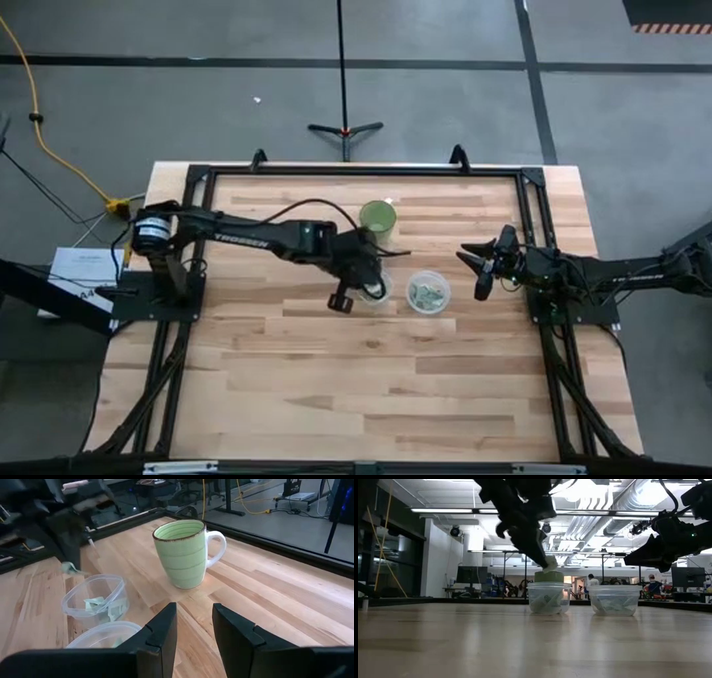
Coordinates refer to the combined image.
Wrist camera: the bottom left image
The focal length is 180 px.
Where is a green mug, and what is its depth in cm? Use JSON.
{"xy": [182, 553], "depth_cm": 28.2}
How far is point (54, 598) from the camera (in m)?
0.39
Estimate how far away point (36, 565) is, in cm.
54.8
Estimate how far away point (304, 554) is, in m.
0.33
